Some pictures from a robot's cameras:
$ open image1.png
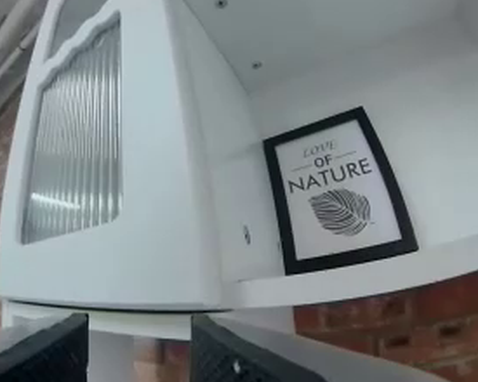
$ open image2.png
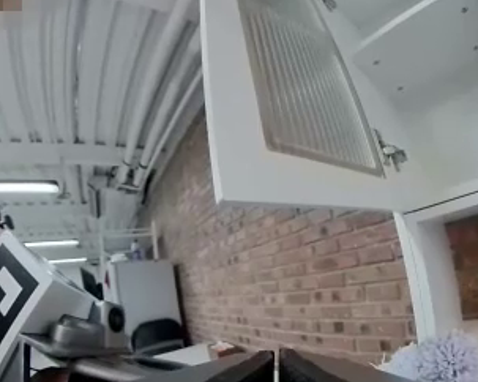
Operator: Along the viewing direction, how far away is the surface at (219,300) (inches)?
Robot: around 56.8 in
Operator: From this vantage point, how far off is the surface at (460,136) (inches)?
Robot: around 15.8 in
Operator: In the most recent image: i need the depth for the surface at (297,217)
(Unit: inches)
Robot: around 36.4 in
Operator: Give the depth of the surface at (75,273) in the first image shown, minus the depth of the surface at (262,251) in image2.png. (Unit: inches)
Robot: -36.5 in
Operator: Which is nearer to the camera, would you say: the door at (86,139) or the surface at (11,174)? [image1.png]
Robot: the door at (86,139)
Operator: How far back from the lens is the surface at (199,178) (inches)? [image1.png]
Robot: around 6.0 in
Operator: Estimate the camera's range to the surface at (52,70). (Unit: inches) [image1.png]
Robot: around 11.3 in
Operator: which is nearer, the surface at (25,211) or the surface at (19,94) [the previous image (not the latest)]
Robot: the surface at (25,211)
